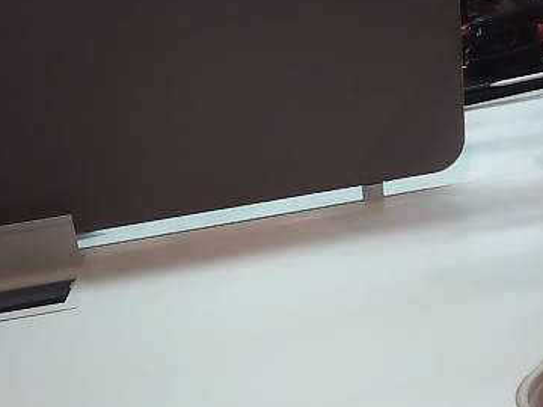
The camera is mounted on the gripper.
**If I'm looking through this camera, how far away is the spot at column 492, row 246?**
That's 59.5cm.

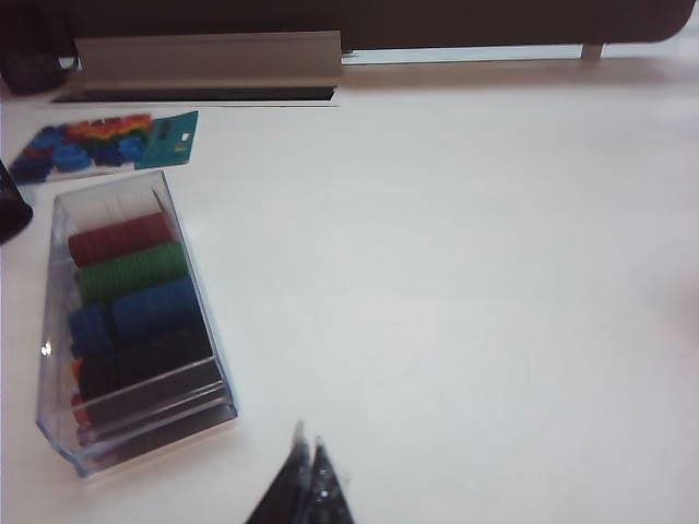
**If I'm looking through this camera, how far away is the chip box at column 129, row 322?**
That's 24.8cm.

